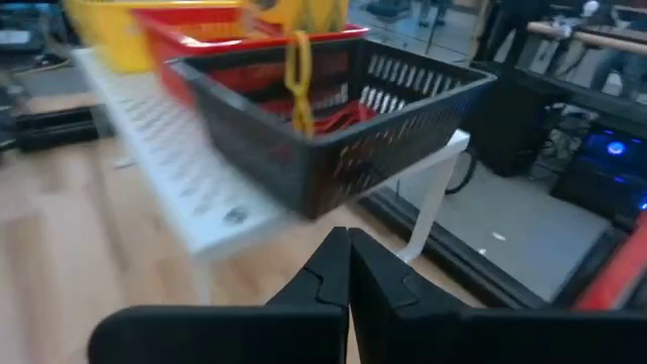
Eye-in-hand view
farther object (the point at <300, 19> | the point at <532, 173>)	point at <532, 173>
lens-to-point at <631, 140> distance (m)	1.734
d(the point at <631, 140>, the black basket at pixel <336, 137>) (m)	2.314
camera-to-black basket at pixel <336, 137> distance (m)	0.132
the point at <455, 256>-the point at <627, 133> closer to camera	point at <455, 256>
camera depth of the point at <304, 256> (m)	0.319
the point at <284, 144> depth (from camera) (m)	0.136
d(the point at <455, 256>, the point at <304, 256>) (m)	0.144
